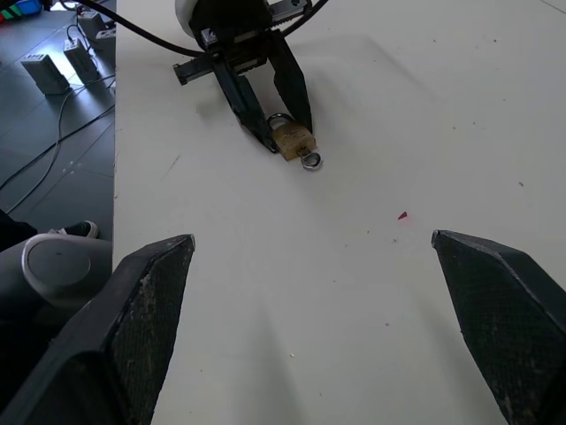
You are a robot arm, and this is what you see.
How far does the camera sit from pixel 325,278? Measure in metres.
Depth: 0.179 m.
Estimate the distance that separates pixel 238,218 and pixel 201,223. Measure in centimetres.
About 2.3 cm.
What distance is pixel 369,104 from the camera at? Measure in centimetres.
25.4 cm or so.
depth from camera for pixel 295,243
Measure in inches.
Close to 7.7 in.
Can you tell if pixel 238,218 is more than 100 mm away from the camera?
yep
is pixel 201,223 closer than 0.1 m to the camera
nope
